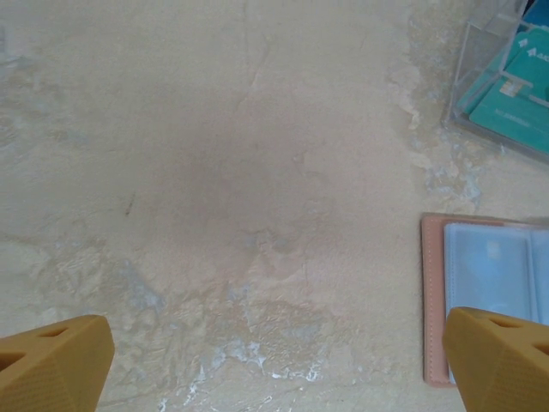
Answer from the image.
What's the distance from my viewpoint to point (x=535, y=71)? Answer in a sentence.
The depth of point (x=535, y=71) is 203 mm.
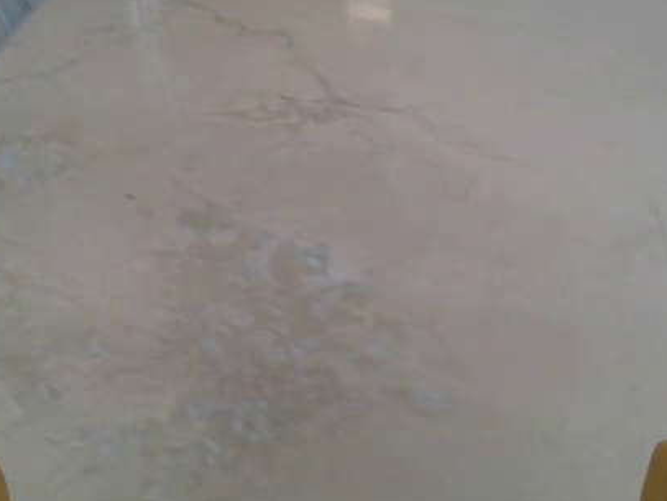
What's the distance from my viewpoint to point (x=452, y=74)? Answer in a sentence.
The depth of point (x=452, y=74) is 351 mm.
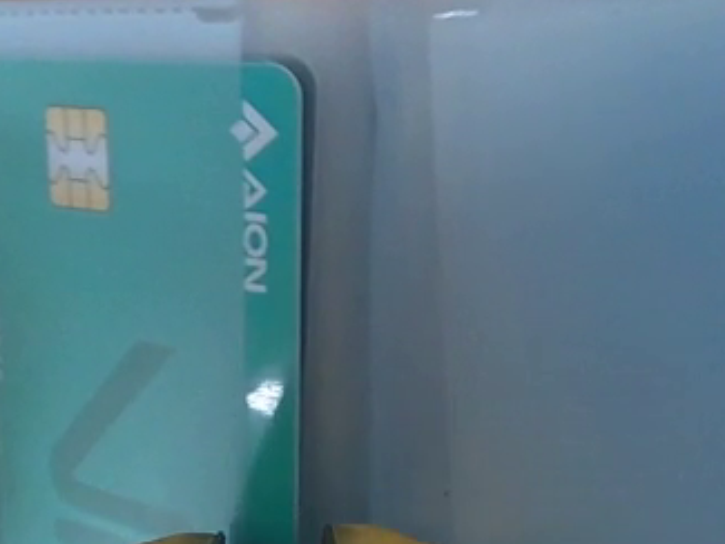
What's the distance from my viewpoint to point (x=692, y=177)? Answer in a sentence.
The depth of point (x=692, y=177) is 78 mm.
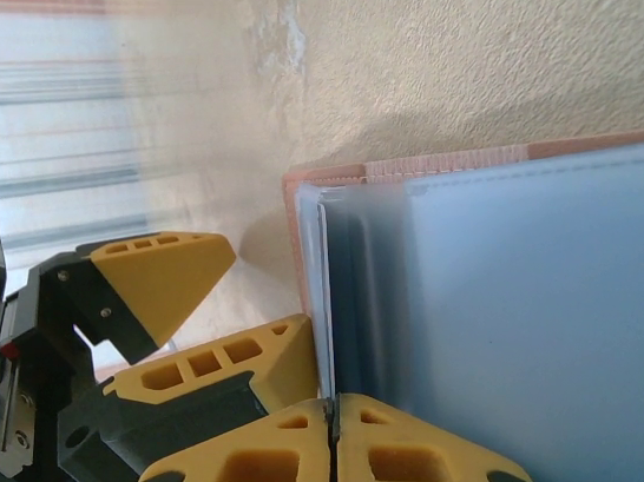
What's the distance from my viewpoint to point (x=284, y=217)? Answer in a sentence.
The depth of point (x=284, y=217) is 170 mm.
